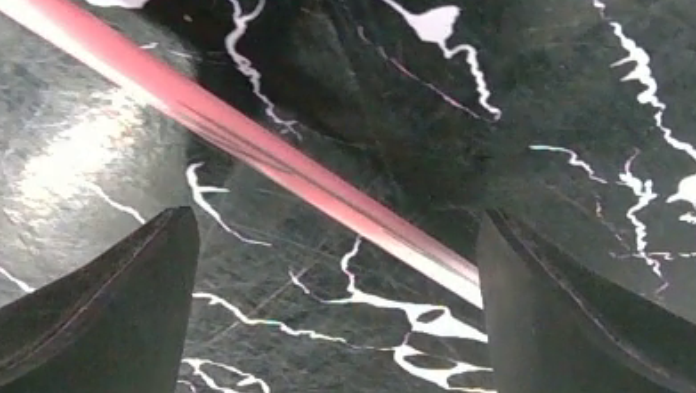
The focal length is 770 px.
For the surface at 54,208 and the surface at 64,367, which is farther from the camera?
surface at 54,208
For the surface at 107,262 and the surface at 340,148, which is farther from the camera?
surface at 340,148
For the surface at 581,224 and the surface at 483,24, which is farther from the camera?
surface at 581,224
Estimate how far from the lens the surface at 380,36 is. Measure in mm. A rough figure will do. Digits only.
129
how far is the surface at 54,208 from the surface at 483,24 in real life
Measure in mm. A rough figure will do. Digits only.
93
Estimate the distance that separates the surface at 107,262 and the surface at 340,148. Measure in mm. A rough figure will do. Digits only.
51
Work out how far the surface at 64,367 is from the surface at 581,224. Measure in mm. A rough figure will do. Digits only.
115
